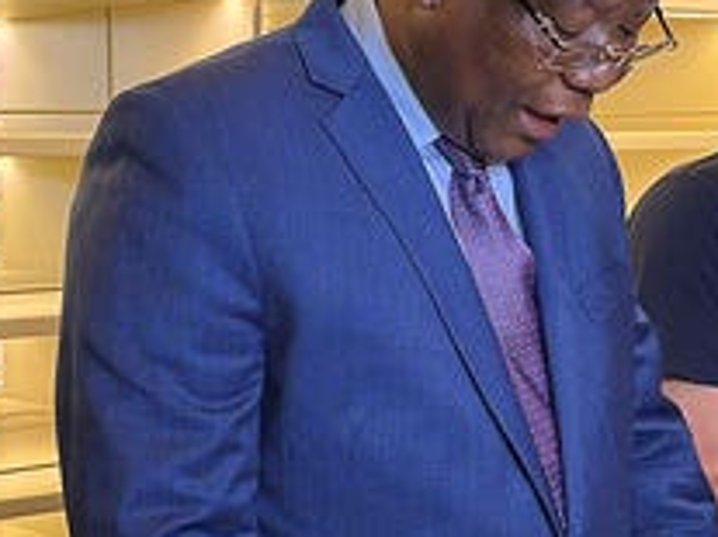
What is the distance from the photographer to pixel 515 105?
1234 mm

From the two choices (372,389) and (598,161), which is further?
(598,161)

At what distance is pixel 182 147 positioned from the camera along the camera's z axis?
1.21 m

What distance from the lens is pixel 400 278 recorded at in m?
1.23

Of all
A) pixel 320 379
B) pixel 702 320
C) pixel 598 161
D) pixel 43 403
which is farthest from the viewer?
pixel 43 403

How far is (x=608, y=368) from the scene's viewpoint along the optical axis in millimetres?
1344

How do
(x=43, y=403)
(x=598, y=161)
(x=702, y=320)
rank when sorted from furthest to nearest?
(x=43, y=403)
(x=702, y=320)
(x=598, y=161)

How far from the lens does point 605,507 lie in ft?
4.35

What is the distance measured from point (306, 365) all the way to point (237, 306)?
0.06 metres

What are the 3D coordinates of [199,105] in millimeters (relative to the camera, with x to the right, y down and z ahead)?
(-111, -113, 1232)

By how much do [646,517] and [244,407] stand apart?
0.44m

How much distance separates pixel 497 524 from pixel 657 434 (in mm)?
288

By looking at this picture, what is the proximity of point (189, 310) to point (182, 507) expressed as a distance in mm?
131

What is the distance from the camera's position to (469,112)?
1.25m

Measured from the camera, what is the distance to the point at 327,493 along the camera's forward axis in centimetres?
123

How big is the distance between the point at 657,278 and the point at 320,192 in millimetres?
829

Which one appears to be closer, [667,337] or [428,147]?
[428,147]

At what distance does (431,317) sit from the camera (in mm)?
1231

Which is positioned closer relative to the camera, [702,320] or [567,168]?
[567,168]

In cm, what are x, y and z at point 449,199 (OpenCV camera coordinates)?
(7, -5, 132)

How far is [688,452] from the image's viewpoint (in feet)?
4.98

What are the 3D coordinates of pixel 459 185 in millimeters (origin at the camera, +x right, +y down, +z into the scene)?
(74, -62, 1320)

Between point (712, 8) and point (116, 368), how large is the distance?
280 centimetres
